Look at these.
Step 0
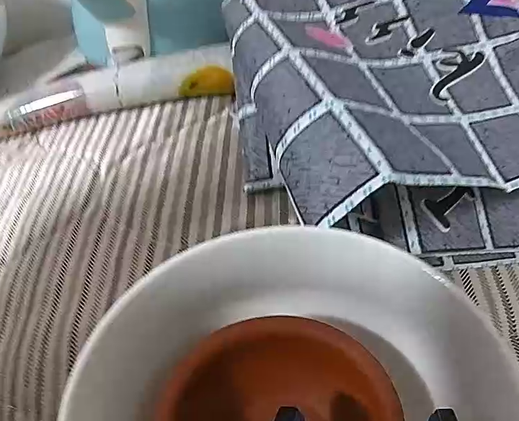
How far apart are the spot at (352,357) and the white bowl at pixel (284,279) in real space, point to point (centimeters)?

3.1cm

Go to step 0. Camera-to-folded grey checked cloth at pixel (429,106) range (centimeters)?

20.1cm

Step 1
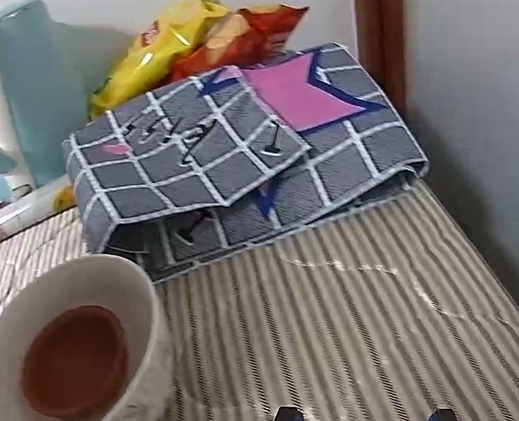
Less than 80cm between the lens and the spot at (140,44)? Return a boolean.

True

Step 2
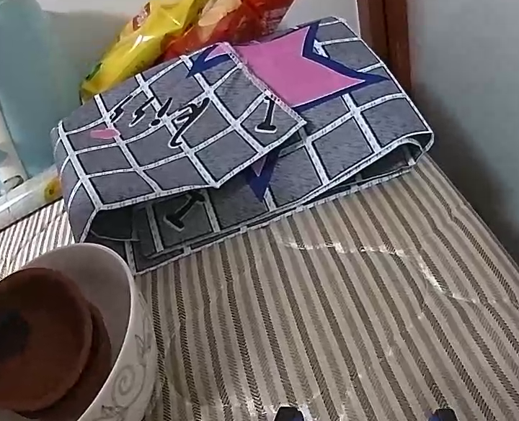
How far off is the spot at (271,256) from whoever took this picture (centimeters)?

26.8cm

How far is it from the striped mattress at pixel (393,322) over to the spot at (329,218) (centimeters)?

9.0cm

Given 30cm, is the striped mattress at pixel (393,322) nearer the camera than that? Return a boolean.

True

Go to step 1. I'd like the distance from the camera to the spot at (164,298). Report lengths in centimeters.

29.1cm

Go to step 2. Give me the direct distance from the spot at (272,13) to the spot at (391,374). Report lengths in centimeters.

35.7cm

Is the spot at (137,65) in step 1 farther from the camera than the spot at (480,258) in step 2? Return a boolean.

True

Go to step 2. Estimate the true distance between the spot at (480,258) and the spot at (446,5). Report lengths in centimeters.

32.2cm

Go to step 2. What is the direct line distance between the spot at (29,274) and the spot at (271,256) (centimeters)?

14.2cm

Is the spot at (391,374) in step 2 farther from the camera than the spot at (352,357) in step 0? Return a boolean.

True

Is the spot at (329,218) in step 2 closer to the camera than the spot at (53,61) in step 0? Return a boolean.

True

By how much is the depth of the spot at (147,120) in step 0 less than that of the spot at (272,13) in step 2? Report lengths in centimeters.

13.2cm

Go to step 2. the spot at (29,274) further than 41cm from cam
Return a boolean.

False

